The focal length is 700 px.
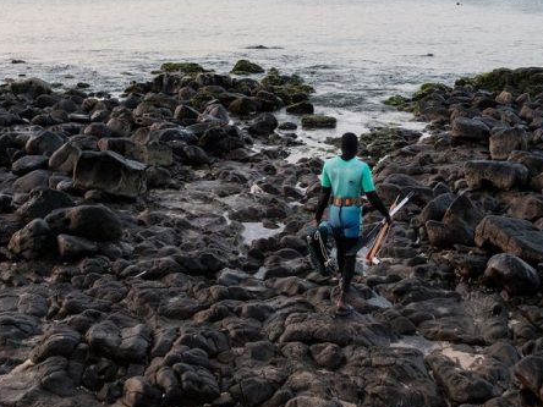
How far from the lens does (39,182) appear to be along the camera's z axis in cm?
1650

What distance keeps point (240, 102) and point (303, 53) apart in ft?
73.8

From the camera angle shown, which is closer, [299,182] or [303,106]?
[299,182]

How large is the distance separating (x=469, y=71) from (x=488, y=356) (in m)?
32.6

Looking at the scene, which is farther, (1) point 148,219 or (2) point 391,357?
(1) point 148,219

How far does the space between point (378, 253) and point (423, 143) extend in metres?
9.24

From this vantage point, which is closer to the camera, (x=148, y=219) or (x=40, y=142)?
(x=148, y=219)

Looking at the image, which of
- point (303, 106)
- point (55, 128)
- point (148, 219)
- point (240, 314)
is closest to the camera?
point (240, 314)

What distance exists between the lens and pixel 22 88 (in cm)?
3002

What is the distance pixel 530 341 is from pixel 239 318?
4184mm

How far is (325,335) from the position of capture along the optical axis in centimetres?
977

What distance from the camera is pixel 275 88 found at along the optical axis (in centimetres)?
3119

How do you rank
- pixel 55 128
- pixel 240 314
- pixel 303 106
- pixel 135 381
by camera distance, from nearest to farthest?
1. pixel 135 381
2. pixel 240 314
3. pixel 55 128
4. pixel 303 106

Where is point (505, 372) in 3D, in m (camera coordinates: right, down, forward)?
(3.00, 2.17, 8.80)

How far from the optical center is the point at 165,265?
12.1 metres

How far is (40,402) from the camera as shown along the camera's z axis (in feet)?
28.1

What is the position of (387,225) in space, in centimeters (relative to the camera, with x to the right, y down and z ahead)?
(180, 34, 1086)

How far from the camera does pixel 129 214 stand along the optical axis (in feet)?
50.0

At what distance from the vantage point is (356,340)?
9730 mm

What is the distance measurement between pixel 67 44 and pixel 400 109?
110 feet

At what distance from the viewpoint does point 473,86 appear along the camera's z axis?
33.0 metres

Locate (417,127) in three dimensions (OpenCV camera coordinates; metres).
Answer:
(5.21, -2.71, 24.73)

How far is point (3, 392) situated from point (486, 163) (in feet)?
37.7
